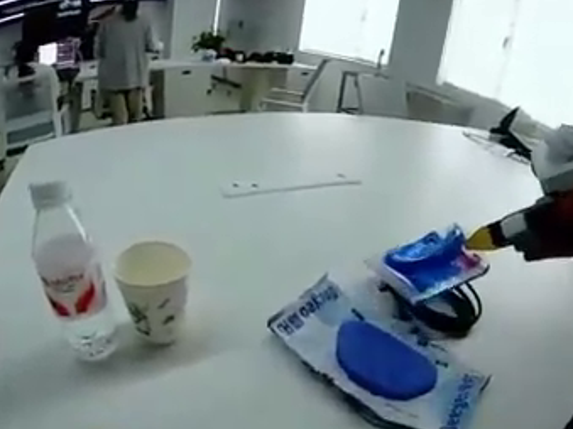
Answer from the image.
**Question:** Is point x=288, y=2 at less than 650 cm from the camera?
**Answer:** Yep.

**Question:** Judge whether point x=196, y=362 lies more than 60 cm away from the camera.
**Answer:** Nope.

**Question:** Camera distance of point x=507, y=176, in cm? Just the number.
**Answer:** 104.5

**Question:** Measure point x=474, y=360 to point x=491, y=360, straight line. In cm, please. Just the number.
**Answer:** 2.5

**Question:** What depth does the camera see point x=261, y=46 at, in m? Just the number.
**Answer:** 5.568

